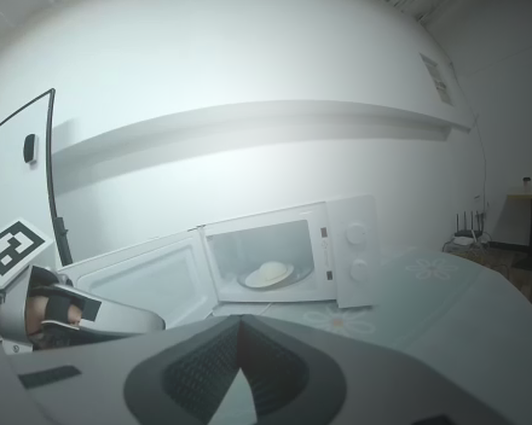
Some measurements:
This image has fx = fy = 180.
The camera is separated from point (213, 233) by 48.5cm.
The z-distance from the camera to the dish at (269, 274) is 51.5cm.
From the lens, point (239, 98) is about 74.1cm away.
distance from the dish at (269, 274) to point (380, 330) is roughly 31.1cm
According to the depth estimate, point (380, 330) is 30.4cm from the camera.
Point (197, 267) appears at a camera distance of 45.7cm.
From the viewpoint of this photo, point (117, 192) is 70.7cm away.
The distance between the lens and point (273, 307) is 46.6cm.
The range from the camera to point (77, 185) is 63.4cm.
